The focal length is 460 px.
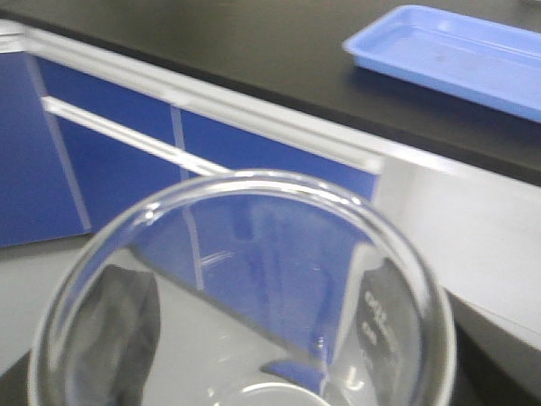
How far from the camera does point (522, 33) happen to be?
758 mm

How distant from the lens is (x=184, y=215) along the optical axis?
4.53 inches

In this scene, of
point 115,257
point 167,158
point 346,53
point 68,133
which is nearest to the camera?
point 115,257

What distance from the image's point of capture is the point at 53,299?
96 mm

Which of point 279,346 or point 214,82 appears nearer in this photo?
point 279,346

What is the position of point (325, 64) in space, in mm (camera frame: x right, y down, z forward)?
(89, -224, 732)

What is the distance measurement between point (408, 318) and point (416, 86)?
63.7cm

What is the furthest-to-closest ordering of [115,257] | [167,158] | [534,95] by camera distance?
1. [167,158]
2. [534,95]
3. [115,257]

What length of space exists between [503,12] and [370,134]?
1.688ft

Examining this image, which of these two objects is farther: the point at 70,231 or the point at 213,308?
the point at 70,231

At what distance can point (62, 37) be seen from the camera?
33.84 inches

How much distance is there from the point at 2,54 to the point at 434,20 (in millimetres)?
882

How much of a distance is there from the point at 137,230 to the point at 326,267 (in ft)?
0.158

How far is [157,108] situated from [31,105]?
389 millimetres

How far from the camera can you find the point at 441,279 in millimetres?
1040

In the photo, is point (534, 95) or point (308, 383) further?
point (534, 95)

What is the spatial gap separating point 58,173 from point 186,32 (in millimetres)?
609

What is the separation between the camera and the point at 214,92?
0.744m

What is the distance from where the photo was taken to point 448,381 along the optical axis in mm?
83

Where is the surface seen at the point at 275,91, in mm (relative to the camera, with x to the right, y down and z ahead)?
(8, -166, 673)

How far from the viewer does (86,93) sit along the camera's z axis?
0.964 m

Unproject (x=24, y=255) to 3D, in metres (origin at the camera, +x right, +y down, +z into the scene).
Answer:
(-0.775, 0.164, 1.446)

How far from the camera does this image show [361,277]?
11.4cm
